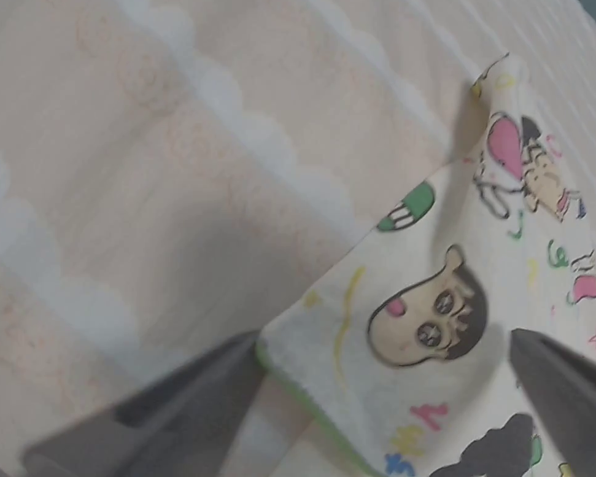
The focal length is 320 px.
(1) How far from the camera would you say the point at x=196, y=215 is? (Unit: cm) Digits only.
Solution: 10.1
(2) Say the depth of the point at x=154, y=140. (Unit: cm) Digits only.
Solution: 9.8
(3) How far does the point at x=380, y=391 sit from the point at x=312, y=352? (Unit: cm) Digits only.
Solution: 2.7
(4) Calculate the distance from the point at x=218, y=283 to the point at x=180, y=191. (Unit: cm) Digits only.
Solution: 3.0
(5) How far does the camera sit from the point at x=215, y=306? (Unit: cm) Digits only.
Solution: 9.7
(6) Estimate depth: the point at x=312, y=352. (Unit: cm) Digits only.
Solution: 9.7
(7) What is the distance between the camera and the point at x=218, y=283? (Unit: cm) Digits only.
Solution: 9.9
